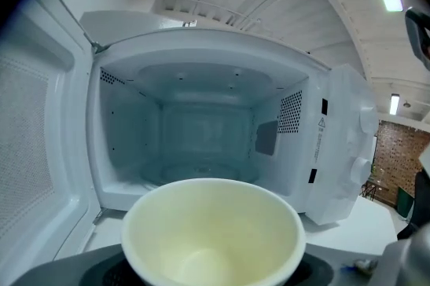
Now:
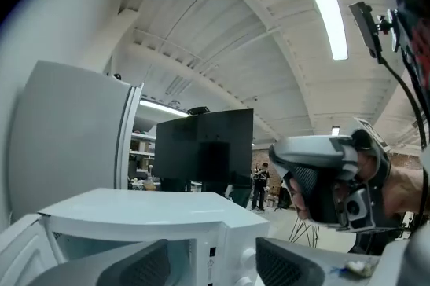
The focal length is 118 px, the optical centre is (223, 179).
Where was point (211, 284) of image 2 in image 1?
[314, 172]
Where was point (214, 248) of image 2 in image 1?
[326, 102]
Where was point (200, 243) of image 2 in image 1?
[312, 85]
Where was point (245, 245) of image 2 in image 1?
[361, 101]
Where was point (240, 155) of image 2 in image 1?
hidden
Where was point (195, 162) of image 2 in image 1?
hidden
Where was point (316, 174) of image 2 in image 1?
moved
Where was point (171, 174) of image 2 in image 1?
hidden
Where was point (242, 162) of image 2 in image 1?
hidden
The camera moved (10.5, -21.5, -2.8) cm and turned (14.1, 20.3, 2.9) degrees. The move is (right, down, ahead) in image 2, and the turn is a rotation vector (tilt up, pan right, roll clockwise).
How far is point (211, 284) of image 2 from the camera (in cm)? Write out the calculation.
Match in image 1: (314, 172)
Lens distortion: too large to triangulate
Depth ≈ 21.5 cm
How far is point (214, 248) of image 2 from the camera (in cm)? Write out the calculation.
Match in image 1: (326, 102)
Lens distortion: too large to triangulate
Depth ≈ 21.2 cm
